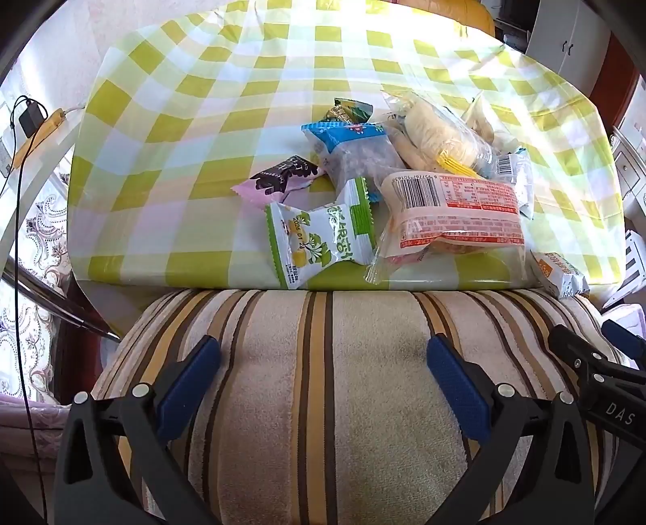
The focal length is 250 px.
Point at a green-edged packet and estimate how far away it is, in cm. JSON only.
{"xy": [308, 241], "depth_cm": 15.0}
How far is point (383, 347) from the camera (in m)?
0.108
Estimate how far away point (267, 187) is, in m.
0.165
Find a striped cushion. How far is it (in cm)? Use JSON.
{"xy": [324, 418], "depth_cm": 8.3}
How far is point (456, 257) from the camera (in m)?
0.178
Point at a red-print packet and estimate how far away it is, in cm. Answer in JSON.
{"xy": [438, 212], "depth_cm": 13.3}
